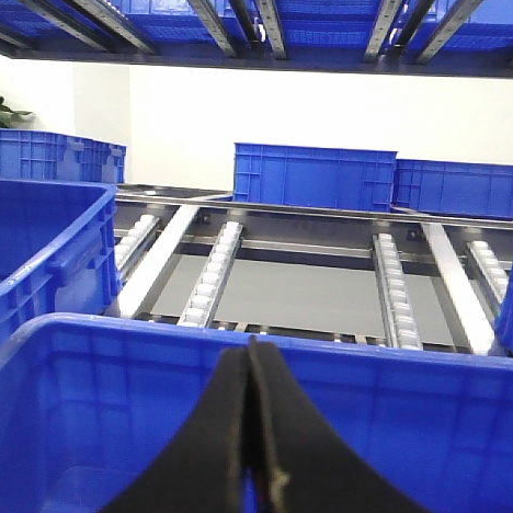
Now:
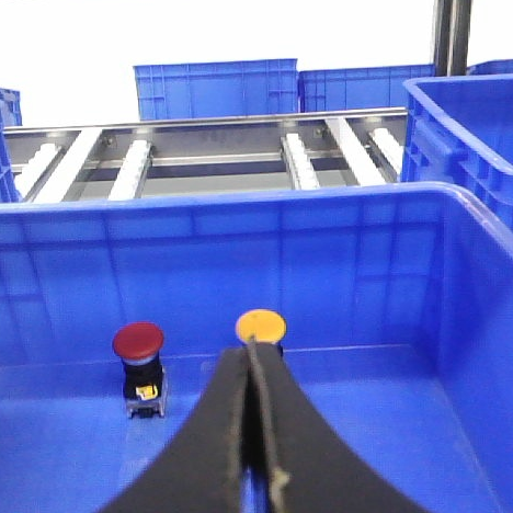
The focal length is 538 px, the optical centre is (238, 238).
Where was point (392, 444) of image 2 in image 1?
out of view
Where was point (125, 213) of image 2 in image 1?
[222, 345]
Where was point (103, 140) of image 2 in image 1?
[199, 218]
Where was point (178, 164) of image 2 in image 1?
[266, 249]
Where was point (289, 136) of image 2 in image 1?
[382, 236]
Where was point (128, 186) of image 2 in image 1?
[217, 270]
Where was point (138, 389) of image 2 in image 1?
out of view
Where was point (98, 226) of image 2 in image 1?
[194, 353]
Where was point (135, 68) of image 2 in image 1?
[236, 145]
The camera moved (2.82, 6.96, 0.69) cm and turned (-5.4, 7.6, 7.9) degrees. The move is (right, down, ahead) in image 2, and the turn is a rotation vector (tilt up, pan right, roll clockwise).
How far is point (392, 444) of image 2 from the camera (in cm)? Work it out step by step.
Match in image 1: out of view, so can't triangulate
Estimated depth ≈ 40.9 cm
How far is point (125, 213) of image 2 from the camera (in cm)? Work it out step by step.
Match in image 1: (222, 345)
Lens distortion: small
Corrected for the turn = (222, 345) rotated by (5.4, -7.6, -7.9) degrees = (162, 300)
Shift in y = 300 - 213 = 87 px
Pixels from centre = 300 - 238 = 62 px
Depth = (focal length × move down - pixels from centre × move ahead) / shift = (538 × 6.96 - 62 × 0.69) / 87 = (3744.48 - 42.78) / 87 = 3701.7 / 87 = 42.5 cm
